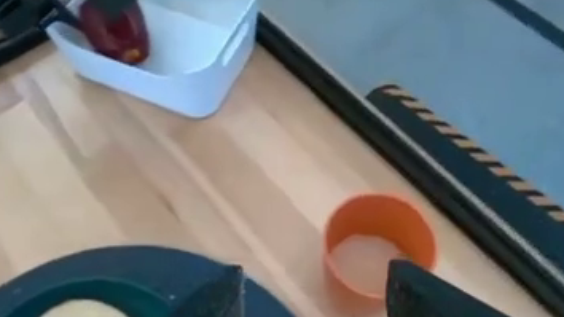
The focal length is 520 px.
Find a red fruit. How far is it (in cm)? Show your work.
Location: (117, 35)
Edge pixels: (85, 33), (147, 33)
Size in pixels = 147 - 85 = 62 px
True size ≈ 6.0 cm
Depth = focal length × true size / size in pixels = 520 × 6.0 / 62 = 50.3 cm
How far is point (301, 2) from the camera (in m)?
1.74
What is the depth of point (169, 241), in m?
0.47
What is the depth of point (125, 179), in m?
0.50
